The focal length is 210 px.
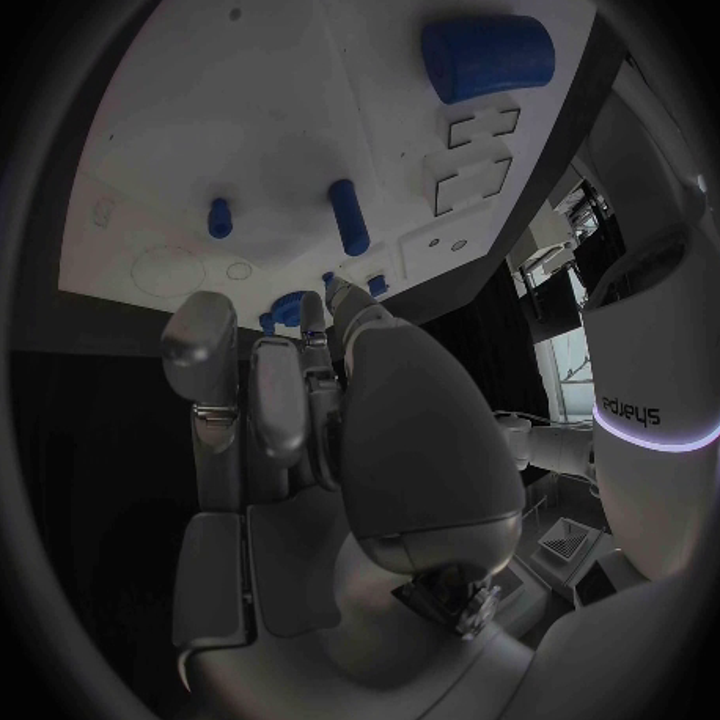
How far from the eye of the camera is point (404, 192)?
0.485 ft

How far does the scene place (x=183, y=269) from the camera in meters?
0.125

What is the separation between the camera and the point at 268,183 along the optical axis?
8.9 cm

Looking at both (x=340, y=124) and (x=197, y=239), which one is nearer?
(x=340, y=124)

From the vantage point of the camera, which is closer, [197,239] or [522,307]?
[197,239]

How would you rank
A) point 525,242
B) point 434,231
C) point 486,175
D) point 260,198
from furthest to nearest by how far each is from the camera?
point 525,242, point 434,231, point 486,175, point 260,198

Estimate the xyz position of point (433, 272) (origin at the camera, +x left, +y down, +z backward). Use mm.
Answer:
(-119, -113, -318)

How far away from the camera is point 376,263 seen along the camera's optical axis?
0.226 m

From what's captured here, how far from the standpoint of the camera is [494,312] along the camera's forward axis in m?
1.316

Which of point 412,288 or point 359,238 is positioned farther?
point 412,288

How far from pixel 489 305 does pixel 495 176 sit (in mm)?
1477

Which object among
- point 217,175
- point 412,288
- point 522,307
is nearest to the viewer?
point 217,175

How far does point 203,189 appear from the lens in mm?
73

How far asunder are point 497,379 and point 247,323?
1543 millimetres

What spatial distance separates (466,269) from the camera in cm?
37.3

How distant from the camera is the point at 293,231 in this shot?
0.130 m

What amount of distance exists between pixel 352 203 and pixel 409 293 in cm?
30.0

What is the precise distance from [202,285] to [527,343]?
1.696m

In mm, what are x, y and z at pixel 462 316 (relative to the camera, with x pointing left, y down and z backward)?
(-750, -250, -1412)

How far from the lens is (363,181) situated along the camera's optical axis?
4.43 inches

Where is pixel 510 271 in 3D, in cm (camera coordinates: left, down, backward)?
(-111.7, -52.3, -127.9)

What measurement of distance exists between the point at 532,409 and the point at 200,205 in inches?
68.33

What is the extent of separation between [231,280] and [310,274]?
8.2 centimetres
